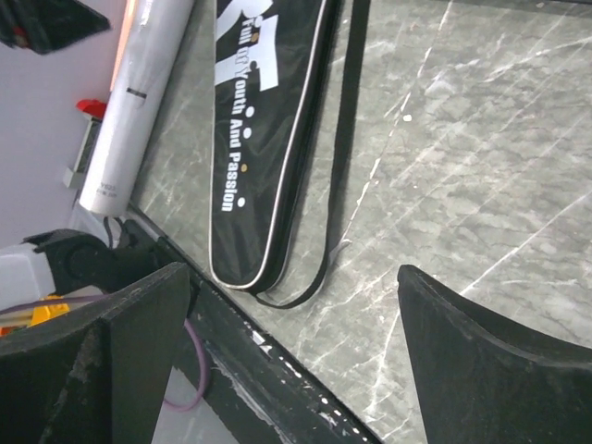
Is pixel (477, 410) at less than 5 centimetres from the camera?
No
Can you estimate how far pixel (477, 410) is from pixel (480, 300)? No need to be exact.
Close to 24 centimetres.
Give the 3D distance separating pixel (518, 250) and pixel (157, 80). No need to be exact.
roughly 49 centimetres
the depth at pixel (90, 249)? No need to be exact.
The camera is 47 centimetres from pixel (90, 249).
